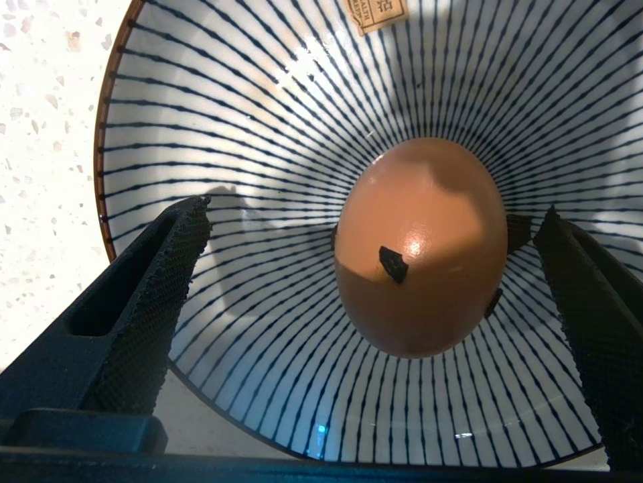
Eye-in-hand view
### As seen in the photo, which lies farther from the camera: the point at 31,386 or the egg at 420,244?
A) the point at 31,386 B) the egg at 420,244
B)

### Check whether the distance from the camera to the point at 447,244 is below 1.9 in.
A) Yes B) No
B)

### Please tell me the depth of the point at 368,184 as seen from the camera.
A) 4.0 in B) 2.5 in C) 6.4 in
A)

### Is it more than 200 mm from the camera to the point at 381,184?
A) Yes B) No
B)

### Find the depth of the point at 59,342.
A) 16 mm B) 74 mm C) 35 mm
B)

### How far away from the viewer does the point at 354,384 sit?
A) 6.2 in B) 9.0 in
A)

